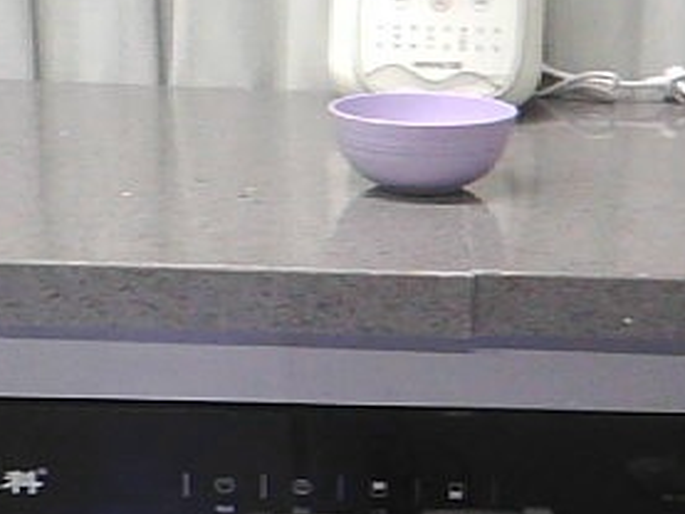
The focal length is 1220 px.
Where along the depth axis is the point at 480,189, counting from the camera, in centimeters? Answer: 89.3 centimeters
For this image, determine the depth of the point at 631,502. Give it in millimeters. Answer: 751 millimeters
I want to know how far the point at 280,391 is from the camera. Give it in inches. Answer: 29.1 inches
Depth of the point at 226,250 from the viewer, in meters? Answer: 0.737 meters
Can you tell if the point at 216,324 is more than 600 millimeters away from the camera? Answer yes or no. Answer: yes
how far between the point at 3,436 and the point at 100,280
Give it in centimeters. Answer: 12.7 centimeters
